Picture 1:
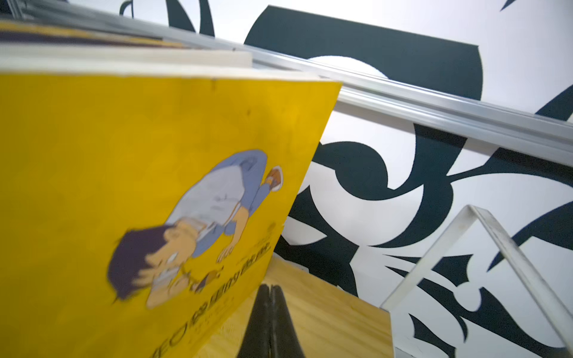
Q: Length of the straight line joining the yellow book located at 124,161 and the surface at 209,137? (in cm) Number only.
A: 2.8
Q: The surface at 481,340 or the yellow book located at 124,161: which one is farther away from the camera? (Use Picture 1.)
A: surface at 481,340
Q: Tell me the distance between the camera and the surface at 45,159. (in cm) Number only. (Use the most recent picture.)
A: 4.5
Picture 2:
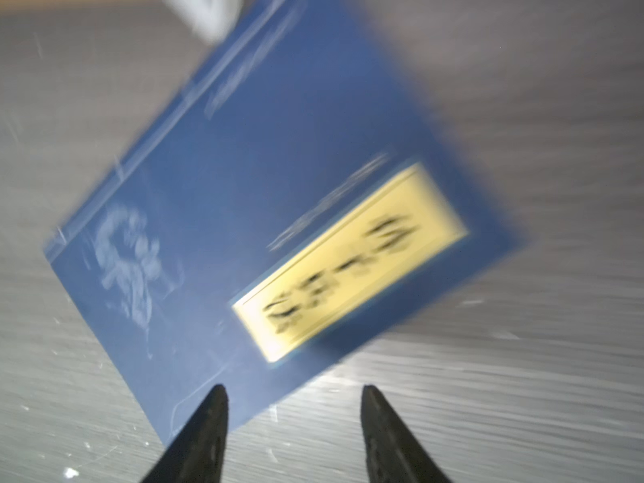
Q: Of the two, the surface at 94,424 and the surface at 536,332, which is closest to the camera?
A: surface at 536,332
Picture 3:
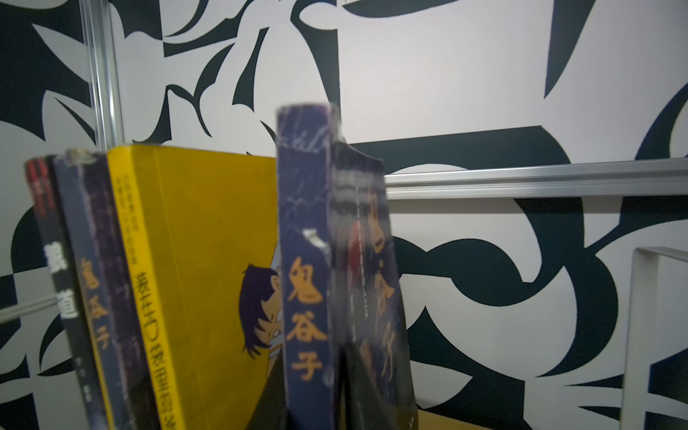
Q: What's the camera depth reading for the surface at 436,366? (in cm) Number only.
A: 33.5
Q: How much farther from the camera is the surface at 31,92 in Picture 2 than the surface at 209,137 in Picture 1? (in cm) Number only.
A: 5.5
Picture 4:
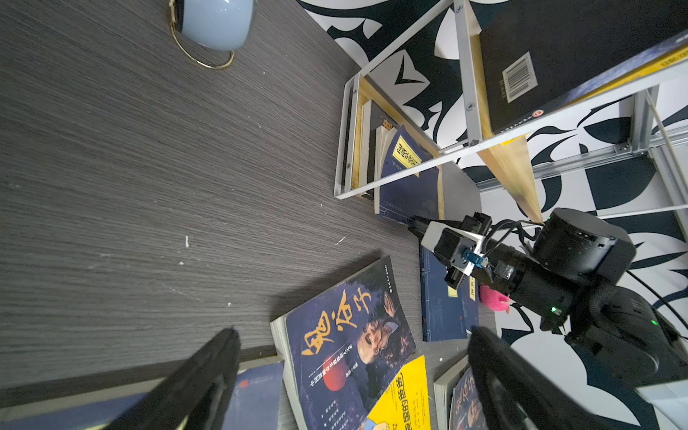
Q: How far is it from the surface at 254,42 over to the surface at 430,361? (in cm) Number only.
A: 56.1
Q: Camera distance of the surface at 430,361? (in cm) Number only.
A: 45.3
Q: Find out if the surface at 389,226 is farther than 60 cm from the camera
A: no
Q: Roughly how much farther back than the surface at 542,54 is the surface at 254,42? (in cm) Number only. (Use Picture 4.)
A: 8.6
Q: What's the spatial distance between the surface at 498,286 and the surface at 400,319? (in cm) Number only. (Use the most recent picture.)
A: 15.1
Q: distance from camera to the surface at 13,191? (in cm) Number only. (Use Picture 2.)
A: 13.9
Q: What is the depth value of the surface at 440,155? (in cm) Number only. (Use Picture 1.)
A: 25.4
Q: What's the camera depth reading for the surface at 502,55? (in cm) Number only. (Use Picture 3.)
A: 26.8
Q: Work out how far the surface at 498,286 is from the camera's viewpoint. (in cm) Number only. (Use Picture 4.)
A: 31.3
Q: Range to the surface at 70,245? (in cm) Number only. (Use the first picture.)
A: 5.8
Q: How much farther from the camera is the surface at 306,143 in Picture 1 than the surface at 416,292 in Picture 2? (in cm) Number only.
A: 2.9
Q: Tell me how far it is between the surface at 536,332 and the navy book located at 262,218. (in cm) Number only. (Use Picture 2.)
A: 12.0
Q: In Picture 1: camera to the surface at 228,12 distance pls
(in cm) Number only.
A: 27.0
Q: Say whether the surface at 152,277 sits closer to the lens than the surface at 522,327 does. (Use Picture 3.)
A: yes
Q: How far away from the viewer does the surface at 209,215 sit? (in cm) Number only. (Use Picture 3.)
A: 9.2
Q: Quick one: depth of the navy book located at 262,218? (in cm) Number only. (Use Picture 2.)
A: 10.8
